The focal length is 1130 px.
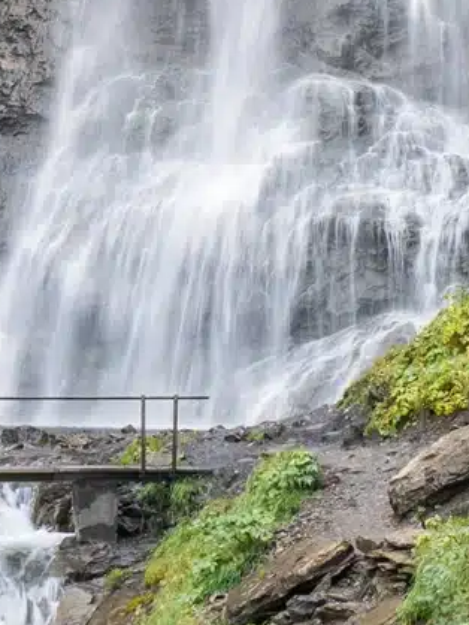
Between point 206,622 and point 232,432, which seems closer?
point 206,622

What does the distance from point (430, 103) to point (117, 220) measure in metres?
5.42

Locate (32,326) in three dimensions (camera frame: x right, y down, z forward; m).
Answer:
(-3.09, 0.21, 17.27)

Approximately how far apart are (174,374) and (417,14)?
783 cm

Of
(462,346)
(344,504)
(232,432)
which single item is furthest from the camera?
(232,432)

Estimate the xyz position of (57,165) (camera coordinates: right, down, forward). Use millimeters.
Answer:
(-3036, -2521, 19153)

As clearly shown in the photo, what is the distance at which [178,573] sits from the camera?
358 inches

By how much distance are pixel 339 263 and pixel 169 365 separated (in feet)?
9.19

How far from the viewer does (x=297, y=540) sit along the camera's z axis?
8.20 meters

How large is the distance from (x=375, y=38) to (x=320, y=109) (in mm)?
1975

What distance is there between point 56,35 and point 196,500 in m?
12.2

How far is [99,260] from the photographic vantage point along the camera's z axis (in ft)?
57.1

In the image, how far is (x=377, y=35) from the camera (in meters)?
19.2

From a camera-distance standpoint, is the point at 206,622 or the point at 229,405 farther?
the point at 229,405

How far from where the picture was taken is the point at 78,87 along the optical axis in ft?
66.2

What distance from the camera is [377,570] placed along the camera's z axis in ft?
21.5

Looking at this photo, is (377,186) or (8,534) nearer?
(8,534)

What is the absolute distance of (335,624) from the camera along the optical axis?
630 cm

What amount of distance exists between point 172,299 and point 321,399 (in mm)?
3099

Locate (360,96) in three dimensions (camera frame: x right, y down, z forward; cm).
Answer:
(205, -351, 1823)

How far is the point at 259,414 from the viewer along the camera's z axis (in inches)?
588

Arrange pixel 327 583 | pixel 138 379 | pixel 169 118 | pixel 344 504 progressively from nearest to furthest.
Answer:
pixel 327 583 < pixel 344 504 < pixel 138 379 < pixel 169 118

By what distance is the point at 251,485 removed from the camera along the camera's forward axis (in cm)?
992
